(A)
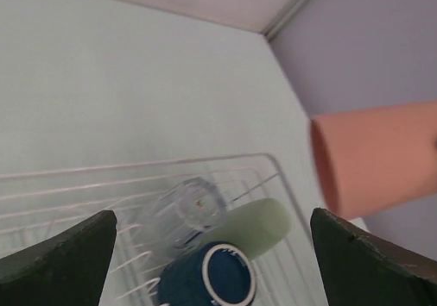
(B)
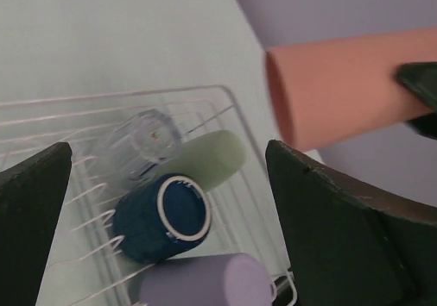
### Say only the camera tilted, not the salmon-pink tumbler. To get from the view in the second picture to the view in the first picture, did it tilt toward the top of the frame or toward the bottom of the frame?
Toward the top of the frame

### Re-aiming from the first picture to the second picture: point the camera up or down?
Down

